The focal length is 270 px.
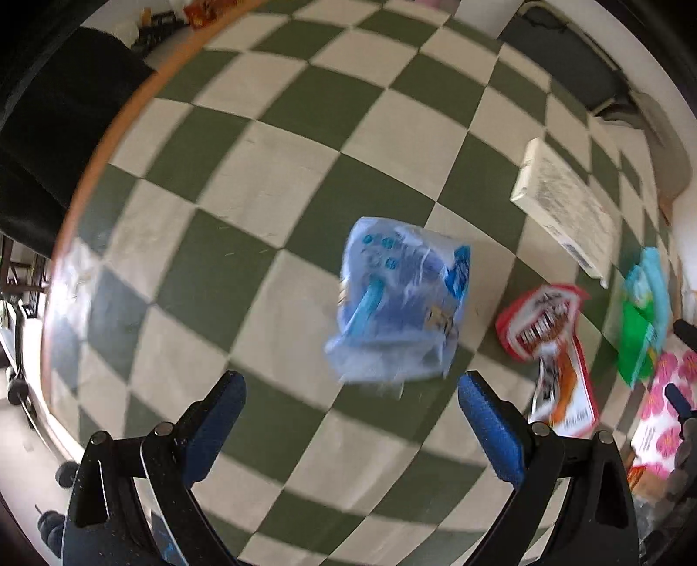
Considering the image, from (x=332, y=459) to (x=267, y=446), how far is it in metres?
0.044

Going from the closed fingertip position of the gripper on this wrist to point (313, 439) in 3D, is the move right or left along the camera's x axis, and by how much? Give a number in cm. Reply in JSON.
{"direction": "left", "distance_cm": 2.4}

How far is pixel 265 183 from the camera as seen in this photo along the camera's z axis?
0.155 meters

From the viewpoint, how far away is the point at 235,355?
0.152m

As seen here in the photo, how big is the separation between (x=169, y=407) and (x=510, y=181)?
0.308m

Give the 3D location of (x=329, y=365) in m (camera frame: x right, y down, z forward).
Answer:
(-0.012, 0.040, 0.155)

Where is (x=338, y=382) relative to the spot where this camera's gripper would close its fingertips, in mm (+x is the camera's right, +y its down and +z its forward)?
(-7, 17, 25)

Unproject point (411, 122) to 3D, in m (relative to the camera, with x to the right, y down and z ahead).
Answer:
(0.045, -0.129, 0.161)

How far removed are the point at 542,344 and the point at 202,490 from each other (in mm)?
294

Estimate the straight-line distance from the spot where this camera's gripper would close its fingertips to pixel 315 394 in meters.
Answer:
0.040

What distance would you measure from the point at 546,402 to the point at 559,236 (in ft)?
0.457

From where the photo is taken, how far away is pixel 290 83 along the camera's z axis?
15.7 cm

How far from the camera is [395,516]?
155mm

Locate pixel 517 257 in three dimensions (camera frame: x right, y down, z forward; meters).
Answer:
(0.121, -0.029, 0.164)

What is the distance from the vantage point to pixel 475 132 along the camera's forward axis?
0.539 feet

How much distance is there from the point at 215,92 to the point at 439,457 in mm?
341

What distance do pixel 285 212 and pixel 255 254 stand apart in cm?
3.2

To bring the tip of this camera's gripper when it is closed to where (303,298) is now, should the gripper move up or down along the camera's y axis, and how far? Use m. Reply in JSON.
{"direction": "up", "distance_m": 0.034}

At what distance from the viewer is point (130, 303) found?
0.148 m

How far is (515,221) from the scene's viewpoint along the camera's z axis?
164 millimetres

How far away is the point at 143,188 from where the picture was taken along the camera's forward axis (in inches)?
5.88

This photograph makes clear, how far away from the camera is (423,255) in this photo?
0.458 ft
